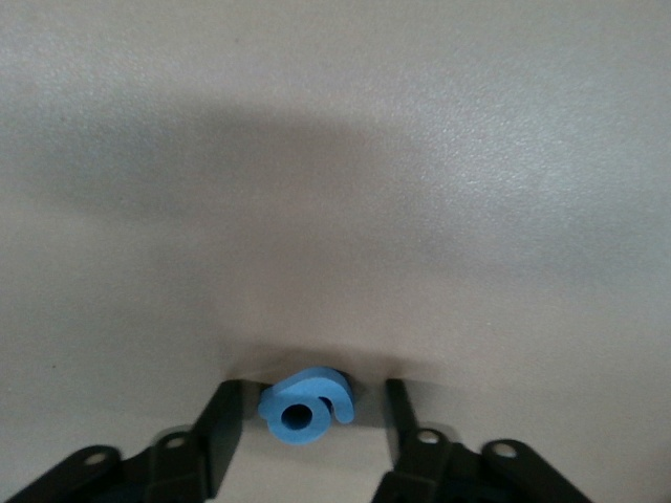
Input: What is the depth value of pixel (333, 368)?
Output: About 0.15 meters.
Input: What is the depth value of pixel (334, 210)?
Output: About 0.14 meters.
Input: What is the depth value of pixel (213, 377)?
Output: About 0.15 meters.
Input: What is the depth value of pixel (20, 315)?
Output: About 0.15 meters.
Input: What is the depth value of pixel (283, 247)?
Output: About 0.14 meters.
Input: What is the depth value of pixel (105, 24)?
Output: About 0.13 meters.
